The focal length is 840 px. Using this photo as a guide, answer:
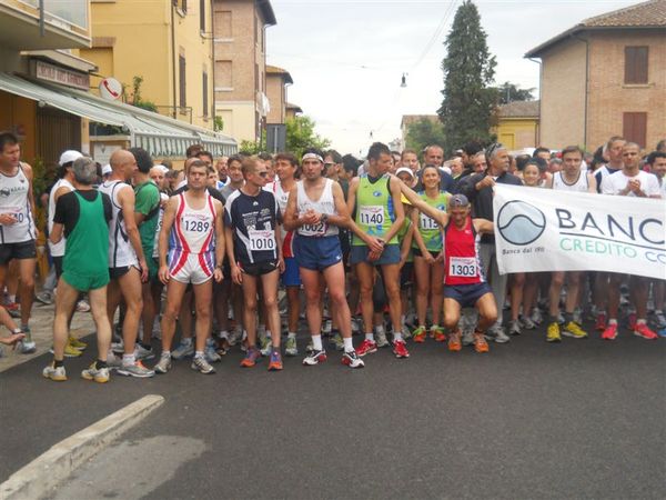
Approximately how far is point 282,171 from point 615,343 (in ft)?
13.1

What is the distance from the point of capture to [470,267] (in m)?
8.82

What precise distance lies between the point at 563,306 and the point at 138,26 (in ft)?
65.7

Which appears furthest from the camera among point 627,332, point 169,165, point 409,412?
point 169,165

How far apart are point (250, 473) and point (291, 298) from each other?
3.80m

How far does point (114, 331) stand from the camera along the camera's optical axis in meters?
9.30

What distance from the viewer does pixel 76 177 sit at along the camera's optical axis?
7371 millimetres

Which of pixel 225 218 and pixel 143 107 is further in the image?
pixel 143 107

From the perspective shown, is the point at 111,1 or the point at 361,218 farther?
the point at 111,1

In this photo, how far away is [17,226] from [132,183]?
1379 mm

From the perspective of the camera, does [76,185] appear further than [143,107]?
No

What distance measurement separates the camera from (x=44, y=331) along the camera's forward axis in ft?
32.8

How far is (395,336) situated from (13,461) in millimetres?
4267

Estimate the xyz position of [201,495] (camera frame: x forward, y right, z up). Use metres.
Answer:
(4.84, -0.76, -1.41)

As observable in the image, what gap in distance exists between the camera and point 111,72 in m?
27.2

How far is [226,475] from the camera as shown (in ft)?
16.9

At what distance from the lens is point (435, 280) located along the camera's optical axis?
9.50 metres

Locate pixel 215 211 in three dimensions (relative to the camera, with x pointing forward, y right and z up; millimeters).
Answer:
(7996, -1114, 364)

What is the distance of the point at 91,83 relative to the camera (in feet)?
81.6

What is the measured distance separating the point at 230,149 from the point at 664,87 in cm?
3226

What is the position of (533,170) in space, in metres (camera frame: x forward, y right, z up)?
(10.27, 2.45, 0.97)

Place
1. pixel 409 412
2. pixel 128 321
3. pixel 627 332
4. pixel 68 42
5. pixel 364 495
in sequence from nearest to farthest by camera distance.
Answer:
pixel 364 495 → pixel 409 412 → pixel 128 321 → pixel 627 332 → pixel 68 42

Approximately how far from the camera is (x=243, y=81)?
5219 centimetres
